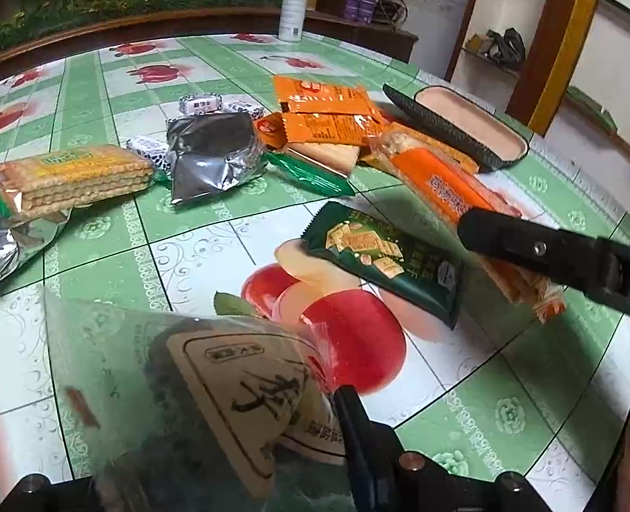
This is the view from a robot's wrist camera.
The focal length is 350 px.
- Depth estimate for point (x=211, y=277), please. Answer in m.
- 0.16 m
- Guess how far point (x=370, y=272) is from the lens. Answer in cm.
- 17 cm
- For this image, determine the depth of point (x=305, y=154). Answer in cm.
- 22 cm
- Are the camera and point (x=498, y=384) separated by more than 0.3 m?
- nope
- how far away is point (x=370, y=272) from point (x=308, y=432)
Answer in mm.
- 103 mm
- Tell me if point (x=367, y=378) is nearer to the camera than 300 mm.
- yep
